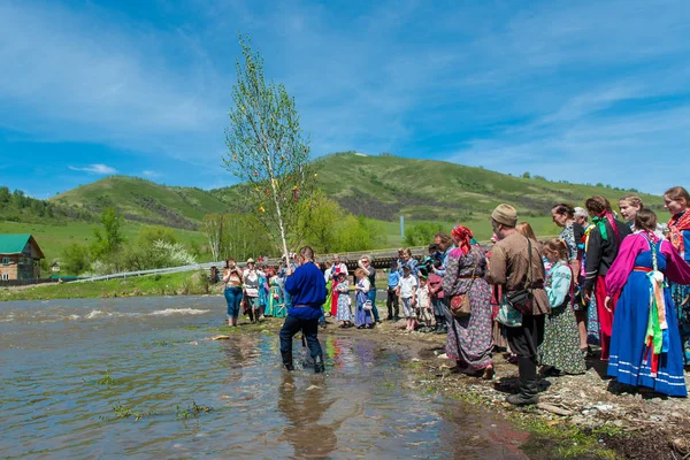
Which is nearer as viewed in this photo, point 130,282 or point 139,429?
point 139,429

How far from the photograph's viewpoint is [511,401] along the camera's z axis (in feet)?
19.7

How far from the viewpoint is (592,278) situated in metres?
6.84

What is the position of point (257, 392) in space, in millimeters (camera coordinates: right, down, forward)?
(-1227, 2269, 7258)

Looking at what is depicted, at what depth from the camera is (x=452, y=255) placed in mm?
7723

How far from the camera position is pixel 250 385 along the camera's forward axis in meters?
7.71

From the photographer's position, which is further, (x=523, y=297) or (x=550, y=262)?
(x=550, y=262)

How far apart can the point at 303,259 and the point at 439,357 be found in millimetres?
3100

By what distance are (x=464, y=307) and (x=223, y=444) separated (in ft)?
12.7

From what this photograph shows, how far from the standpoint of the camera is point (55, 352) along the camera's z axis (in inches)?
484

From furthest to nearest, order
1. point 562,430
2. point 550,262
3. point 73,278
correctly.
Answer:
point 73,278, point 550,262, point 562,430

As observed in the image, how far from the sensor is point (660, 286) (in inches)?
221

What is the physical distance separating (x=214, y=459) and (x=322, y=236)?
58976 mm

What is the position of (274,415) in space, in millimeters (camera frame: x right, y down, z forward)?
(-828, 2174, 6094)

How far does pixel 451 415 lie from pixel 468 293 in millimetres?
2158

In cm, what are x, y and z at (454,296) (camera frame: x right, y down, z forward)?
(160, 96, 757)

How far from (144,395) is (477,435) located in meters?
4.71

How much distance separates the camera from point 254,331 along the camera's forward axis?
580 inches

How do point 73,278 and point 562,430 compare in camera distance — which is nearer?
point 562,430

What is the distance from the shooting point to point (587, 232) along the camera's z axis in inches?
276

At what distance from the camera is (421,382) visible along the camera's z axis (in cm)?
755

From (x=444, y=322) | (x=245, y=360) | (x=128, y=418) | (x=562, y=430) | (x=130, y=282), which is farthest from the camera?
(x=130, y=282)

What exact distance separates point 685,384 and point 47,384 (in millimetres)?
8987
